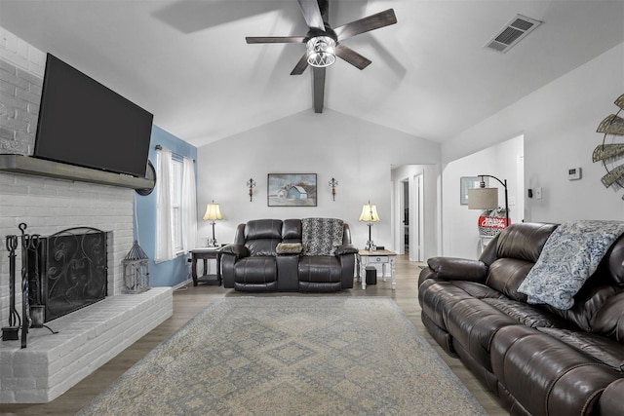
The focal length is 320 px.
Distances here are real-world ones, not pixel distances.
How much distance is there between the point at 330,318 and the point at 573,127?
2.81 metres

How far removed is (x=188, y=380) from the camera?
210 centimetres

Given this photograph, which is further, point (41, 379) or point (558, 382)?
point (41, 379)

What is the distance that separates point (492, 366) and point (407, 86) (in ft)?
10.8

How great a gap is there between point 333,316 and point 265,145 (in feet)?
11.2

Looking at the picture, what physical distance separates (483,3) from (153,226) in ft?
13.6

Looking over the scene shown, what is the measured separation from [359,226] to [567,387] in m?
4.52

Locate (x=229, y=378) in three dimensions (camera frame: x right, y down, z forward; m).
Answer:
(-0.54, 1.11, 2.12)

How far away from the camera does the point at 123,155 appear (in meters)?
2.98

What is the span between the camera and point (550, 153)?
10.2ft

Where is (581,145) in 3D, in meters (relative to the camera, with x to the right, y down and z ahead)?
(2.26, -0.52, 2.72)

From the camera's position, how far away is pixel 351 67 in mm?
3934

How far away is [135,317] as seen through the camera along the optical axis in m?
2.77

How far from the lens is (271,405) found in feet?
5.96

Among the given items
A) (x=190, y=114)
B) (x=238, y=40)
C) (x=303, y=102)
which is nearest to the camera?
(x=238, y=40)

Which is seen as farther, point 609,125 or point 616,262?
point 609,125

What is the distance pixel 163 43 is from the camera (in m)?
2.75

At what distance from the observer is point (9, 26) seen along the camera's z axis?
2176mm

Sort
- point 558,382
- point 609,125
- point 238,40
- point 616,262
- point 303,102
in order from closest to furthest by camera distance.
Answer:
point 558,382 → point 616,262 → point 609,125 → point 238,40 → point 303,102

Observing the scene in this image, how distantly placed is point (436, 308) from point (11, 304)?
289 cm

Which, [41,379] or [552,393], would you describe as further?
[41,379]

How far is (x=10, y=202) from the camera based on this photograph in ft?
7.04

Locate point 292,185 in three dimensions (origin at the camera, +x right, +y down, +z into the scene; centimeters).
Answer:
(-35, -39, 570)
